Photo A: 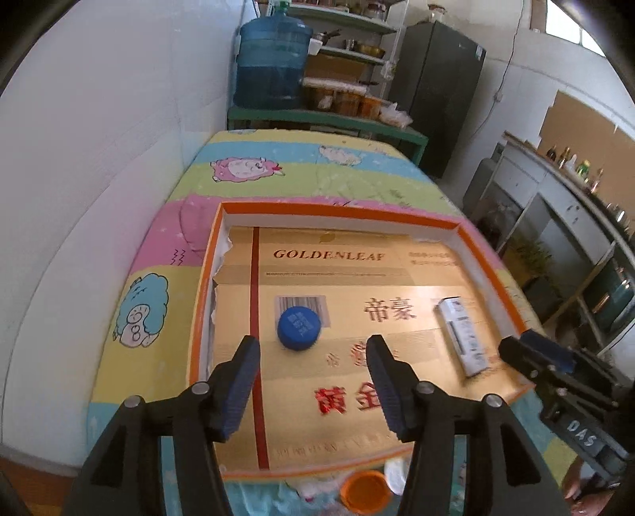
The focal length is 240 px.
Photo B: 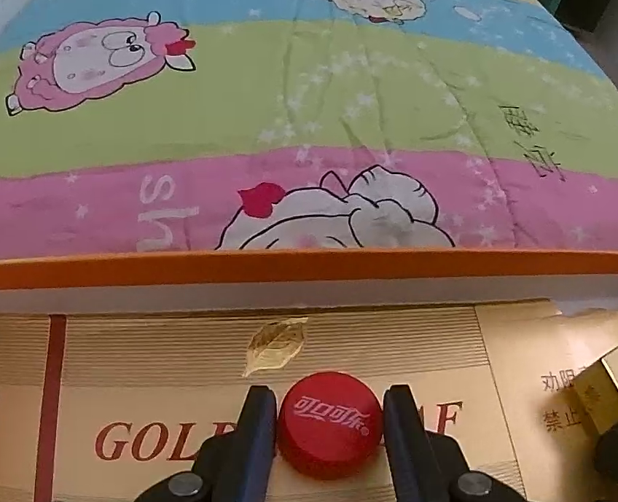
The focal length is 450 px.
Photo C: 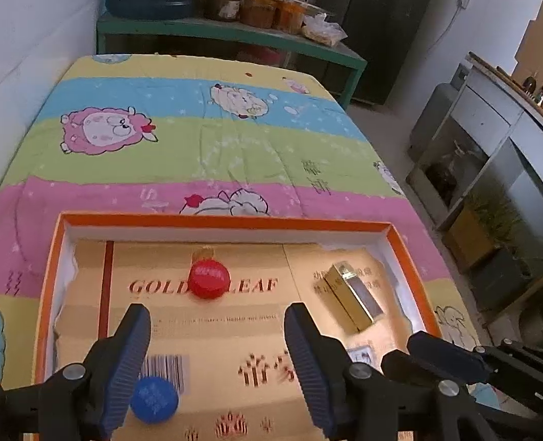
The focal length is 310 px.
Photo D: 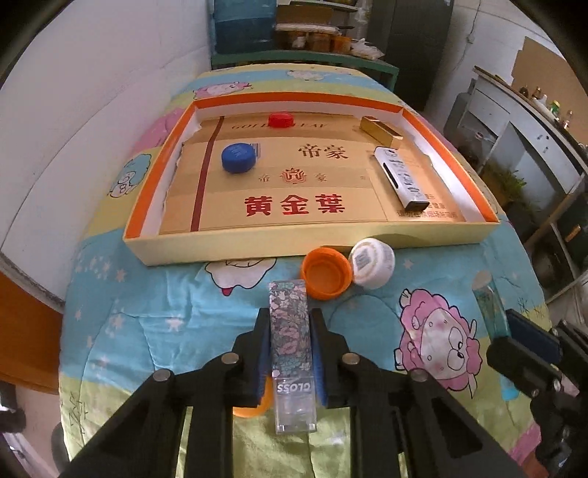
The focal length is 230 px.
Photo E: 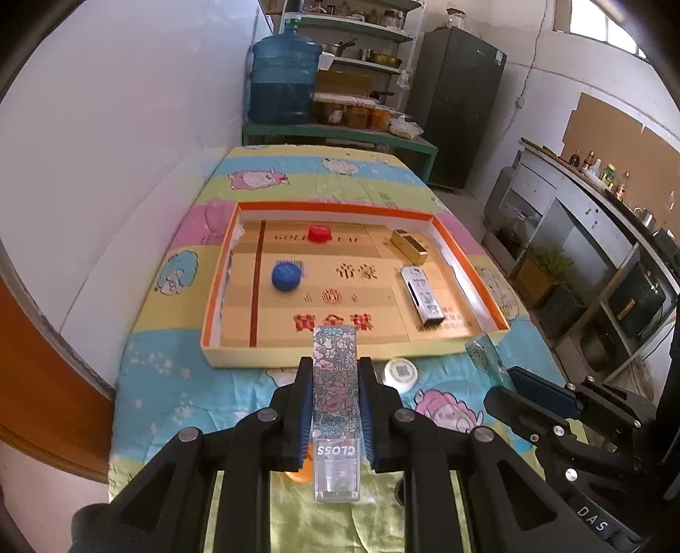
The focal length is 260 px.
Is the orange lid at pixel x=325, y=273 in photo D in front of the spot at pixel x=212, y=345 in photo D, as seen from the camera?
Nope

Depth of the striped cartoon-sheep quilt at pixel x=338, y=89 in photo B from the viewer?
22.5 centimetres

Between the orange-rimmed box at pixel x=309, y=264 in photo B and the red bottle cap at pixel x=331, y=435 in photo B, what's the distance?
4.9 centimetres

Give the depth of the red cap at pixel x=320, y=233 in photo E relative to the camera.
32.9 centimetres

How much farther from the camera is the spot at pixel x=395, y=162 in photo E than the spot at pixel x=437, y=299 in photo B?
52.8 centimetres

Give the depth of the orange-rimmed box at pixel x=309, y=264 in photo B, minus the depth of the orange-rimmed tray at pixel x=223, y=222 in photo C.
-11.7 centimetres

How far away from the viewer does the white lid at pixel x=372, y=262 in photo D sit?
12.4 centimetres

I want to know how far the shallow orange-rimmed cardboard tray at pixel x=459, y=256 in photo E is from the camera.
33.0 centimetres

